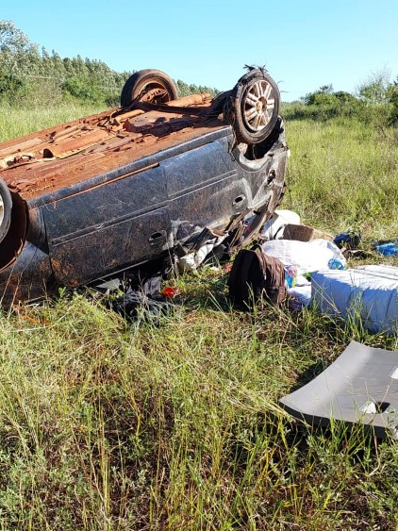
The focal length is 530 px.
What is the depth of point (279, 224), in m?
4.85
